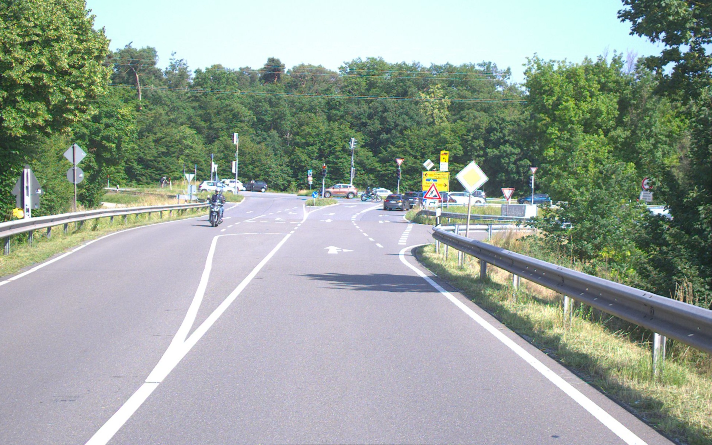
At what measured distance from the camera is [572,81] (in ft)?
222

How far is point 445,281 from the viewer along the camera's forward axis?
22938 mm

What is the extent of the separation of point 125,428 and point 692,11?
1063cm

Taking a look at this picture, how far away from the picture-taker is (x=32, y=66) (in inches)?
1520

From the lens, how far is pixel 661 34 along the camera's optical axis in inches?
650

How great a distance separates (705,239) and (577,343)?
365 cm

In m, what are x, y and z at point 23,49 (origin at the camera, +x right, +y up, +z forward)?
(-9.91, 5.03, 38.11)

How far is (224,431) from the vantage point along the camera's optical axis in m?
8.35

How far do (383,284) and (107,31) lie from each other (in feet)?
74.5

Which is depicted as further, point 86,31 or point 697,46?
point 86,31

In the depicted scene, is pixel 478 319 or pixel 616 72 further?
pixel 616 72

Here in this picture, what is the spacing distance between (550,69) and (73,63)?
3483 cm

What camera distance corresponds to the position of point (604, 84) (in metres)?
68.0

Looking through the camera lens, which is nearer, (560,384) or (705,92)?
(560,384)

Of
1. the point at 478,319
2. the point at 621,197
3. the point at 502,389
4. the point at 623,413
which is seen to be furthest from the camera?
the point at 621,197

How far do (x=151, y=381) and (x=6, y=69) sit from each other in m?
30.0

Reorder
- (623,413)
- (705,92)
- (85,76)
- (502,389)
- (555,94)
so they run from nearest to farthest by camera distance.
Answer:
1. (623,413)
2. (502,389)
3. (705,92)
4. (85,76)
5. (555,94)

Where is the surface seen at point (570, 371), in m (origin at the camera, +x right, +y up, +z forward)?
(1.94, -1.36, 11.33)

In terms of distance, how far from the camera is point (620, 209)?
38.3m

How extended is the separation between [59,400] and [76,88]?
3191 cm

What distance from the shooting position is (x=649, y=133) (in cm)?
6741

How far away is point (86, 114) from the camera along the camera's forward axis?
1602 inches

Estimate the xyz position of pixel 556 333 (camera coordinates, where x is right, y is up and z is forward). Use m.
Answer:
(2.25, -1.28, 14.09)
